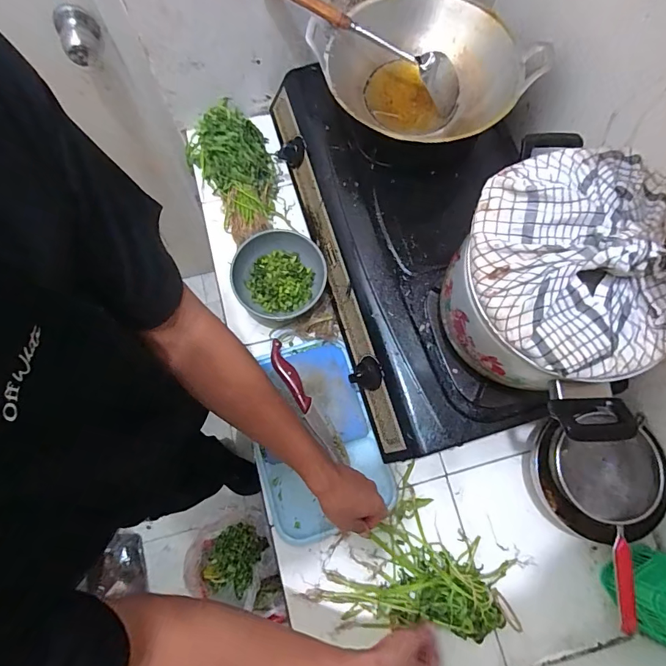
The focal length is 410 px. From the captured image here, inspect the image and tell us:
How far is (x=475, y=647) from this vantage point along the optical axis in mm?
633

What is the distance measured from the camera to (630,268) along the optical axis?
0.384 m

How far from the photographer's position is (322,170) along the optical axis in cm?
70.1

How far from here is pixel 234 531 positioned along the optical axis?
105.0 centimetres

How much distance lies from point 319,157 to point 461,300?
38.6 centimetres

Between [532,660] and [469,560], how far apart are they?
15.6 centimetres

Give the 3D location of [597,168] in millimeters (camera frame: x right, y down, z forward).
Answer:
(277, -172, 438)

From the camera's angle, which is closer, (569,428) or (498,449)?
(569,428)

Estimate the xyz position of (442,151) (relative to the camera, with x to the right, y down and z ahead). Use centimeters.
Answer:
(18.0, -29.8, 68.7)

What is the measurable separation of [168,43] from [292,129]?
22.7 cm

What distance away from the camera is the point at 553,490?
633 millimetres

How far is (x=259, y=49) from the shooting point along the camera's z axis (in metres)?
0.715

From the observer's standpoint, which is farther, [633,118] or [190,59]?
[190,59]

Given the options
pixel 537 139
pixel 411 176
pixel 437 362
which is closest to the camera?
pixel 537 139

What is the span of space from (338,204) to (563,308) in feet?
1.283

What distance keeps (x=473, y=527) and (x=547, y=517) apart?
12.4cm

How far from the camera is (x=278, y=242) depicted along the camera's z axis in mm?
730

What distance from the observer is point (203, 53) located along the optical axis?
69.7 cm

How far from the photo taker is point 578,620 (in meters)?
0.625

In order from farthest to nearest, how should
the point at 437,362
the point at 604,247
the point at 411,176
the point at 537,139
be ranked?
1. the point at 411,176
2. the point at 437,362
3. the point at 537,139
4. the point at 604,247

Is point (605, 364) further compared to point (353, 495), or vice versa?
point (353, 495)

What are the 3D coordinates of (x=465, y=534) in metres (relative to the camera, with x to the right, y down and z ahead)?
(0.211, 0.322, 0.655)

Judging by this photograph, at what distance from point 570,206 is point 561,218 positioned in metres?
0.013
